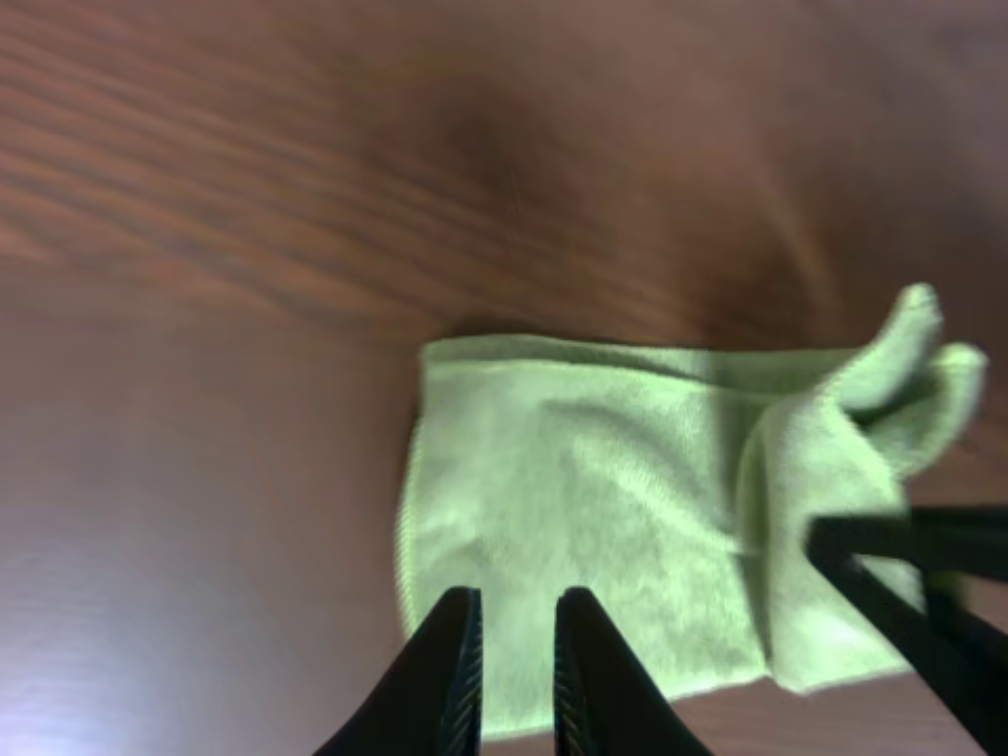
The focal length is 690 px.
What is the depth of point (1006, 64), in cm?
42.1
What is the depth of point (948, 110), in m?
0.40
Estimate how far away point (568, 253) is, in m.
0.30
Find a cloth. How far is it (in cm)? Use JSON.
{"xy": [626, 469], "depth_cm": 30.0}
